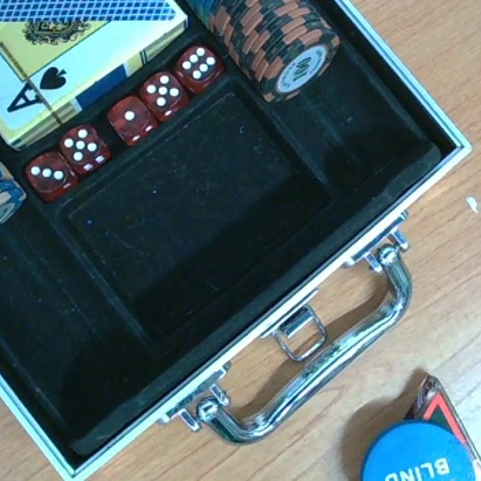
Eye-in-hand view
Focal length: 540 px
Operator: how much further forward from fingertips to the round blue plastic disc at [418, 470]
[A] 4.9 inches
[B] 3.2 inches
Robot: B
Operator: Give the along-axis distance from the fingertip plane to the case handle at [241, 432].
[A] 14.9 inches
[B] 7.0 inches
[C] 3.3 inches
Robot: C
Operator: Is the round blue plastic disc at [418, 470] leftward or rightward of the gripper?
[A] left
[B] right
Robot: B
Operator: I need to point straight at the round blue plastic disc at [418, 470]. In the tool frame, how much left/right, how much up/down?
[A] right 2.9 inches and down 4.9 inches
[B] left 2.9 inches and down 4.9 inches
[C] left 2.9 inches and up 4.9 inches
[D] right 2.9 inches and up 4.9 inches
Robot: A
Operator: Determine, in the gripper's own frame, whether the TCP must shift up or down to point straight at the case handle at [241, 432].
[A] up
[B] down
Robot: B
